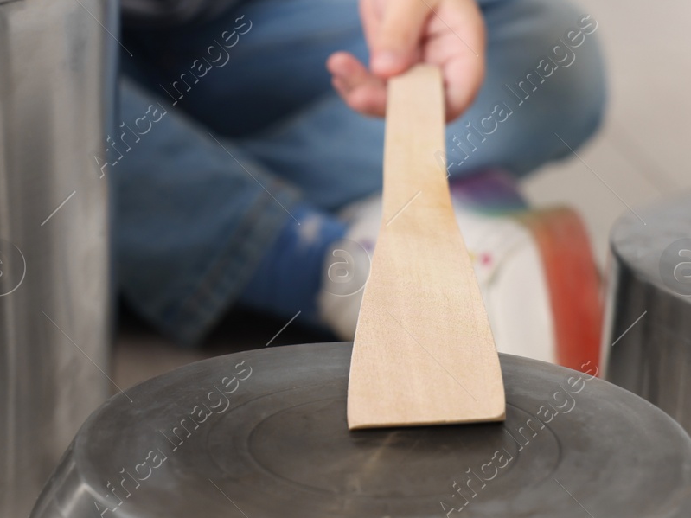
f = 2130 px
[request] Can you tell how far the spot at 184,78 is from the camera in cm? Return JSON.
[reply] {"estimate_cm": 134}
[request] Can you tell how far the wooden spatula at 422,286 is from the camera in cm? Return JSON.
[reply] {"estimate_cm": 83}
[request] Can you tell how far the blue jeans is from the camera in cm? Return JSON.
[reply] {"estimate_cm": 126}
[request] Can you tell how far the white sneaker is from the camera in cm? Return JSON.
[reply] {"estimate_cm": 111}
